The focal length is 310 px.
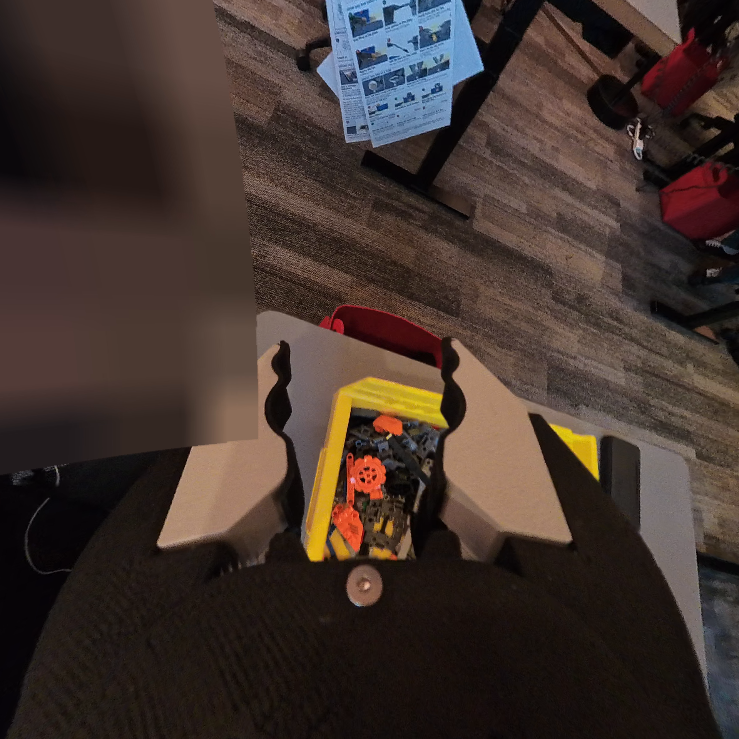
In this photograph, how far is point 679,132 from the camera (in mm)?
2441

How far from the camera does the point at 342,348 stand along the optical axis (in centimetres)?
39.2

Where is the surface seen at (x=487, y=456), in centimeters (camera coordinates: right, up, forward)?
(2.9, -2.2, 7.8)

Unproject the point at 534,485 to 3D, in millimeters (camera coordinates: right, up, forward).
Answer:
(37, -26, 70)

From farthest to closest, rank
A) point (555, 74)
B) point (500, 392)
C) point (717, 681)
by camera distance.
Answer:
point (555, 74) → point (717, 681) → point (500, 392)

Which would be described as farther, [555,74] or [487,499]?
[555,74]

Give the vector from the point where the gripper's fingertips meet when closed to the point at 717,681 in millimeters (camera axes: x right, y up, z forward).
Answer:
(1504, -1357, 1184)

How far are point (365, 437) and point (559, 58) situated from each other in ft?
10.218

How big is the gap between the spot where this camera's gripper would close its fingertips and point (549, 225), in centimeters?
199.4

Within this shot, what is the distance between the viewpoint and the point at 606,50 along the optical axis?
0.925 m

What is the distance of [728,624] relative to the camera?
1.435 metres

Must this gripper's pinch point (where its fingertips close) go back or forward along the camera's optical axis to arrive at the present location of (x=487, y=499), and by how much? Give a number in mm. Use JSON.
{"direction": "back", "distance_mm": 86}

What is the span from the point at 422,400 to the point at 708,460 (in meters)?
2.287

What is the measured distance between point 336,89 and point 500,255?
38.55 inches

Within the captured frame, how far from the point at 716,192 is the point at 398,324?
230.7 cm

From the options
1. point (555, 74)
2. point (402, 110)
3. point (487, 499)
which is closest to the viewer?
point (487, 499)

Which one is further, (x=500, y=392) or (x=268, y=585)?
(x=500, y=392)

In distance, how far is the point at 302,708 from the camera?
0.127 feet

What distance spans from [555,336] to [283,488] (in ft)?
5.711

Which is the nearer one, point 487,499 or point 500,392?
point 487,499

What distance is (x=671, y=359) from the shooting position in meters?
1.771

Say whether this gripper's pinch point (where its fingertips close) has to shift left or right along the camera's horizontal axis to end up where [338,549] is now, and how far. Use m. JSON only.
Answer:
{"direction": "left", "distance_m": 0.031}

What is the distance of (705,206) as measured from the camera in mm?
1886

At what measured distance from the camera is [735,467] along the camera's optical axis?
1730 mm

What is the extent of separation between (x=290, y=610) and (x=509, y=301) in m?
1.622

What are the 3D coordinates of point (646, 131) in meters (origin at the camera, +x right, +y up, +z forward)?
(1.952, 1.678, 2.182)

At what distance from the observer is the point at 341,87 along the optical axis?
93.8cm
